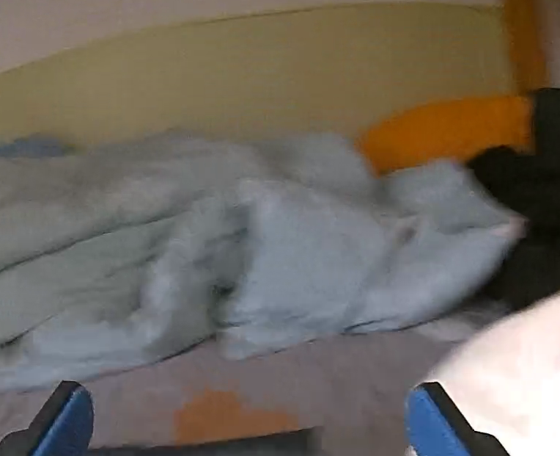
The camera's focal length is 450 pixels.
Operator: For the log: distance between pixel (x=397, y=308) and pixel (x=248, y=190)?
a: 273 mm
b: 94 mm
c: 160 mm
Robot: a: 273 mm
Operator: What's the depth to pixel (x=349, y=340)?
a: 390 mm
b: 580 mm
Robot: b: 580 mm
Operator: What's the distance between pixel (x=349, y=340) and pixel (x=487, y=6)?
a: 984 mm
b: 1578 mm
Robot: a: 984 mm
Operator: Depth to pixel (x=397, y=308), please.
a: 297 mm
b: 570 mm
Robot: b: 570 mm
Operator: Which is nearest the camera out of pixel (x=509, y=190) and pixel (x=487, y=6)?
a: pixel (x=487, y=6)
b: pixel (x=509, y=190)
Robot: b: pixel (x=509, y=190)
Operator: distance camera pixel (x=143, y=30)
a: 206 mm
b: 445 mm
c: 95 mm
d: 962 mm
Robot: d: 962 mm
